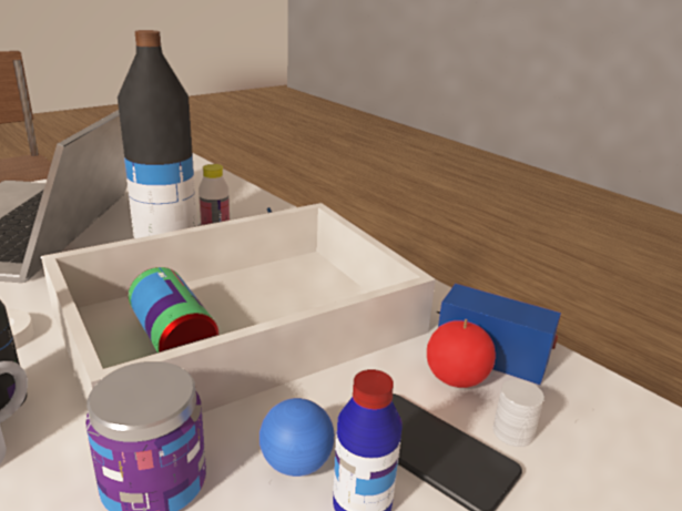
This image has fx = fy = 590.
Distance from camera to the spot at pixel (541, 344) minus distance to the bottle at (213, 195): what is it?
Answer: -273 millimetres.
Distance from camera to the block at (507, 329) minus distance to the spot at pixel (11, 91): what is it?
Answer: -1546 millimetres.
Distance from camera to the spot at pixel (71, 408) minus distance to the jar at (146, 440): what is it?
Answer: 144 millimetres.
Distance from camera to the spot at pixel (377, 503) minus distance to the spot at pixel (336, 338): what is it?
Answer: -177 millimetres.
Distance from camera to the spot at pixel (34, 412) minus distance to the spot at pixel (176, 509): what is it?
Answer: 99 millimetres.
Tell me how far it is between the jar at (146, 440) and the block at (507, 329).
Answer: 382 millimetres.
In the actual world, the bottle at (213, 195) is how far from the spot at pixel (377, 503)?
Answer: 563 millimetres.
